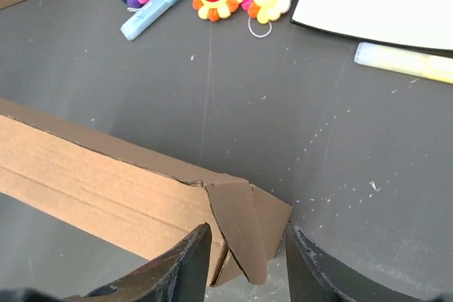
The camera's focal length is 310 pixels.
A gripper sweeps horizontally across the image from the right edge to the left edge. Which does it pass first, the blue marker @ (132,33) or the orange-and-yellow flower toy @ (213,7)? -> The orange-and-yellow flower toy.
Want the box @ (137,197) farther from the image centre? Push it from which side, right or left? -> Right.
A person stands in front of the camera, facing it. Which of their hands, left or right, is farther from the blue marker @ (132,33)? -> Left.
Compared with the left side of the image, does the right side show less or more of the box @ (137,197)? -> Less.
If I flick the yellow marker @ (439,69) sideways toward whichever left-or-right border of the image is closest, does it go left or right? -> Right.
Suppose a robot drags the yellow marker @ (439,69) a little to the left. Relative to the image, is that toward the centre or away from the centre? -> Toward the centre.
